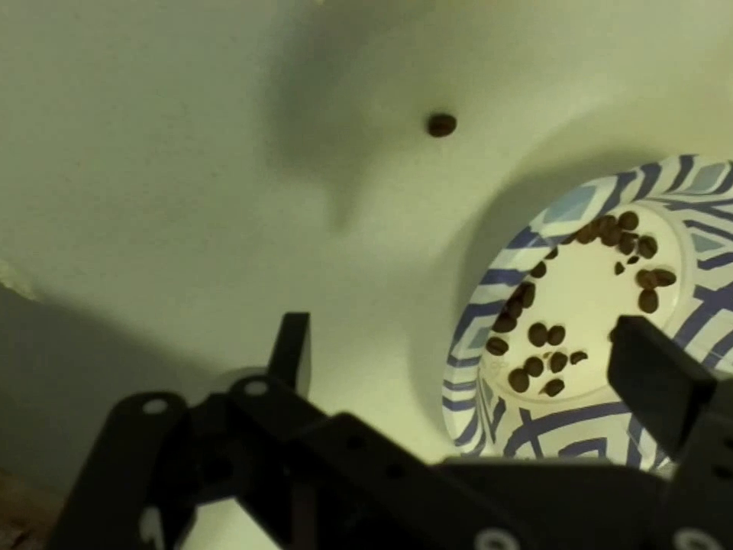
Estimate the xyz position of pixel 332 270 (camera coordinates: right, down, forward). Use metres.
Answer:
(-0.012, -0.002, 0.203)

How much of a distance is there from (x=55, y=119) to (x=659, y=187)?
185 millimetres

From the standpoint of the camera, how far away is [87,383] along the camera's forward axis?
19.5 centimetres

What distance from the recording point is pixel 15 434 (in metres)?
0.196

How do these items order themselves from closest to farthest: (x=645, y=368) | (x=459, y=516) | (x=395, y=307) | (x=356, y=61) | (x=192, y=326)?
(x=459, y=516), (x=645, y=368), (x=356, y=61), (x=192, y=326), (x=395, y=307)

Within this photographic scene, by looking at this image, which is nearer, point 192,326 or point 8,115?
point 8,115

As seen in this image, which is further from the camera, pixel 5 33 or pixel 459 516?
pixel 5 33

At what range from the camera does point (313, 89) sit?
0.567 feet

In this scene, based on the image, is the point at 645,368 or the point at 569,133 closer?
the point at 645,368

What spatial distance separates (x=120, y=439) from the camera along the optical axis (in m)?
0.097

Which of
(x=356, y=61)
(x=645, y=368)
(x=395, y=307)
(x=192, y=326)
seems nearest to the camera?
(x=645, y=368)

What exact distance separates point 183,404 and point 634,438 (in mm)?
222

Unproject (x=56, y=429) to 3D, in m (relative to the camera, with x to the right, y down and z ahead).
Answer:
(-0.112, 0.056, 0.199)

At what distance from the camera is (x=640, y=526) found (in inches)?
3.24

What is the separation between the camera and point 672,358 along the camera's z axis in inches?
5.19

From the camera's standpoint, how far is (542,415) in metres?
0.258

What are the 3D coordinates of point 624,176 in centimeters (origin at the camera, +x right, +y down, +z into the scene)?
(8.2, -3.1, 18.0)

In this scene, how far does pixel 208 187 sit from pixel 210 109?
0.024 metres

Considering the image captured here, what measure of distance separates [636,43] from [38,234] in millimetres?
208

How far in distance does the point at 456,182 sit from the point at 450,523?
14.7cm

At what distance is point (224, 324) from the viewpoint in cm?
20.0

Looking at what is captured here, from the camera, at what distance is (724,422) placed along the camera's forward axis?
0.098 m

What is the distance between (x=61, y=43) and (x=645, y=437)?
0.270m
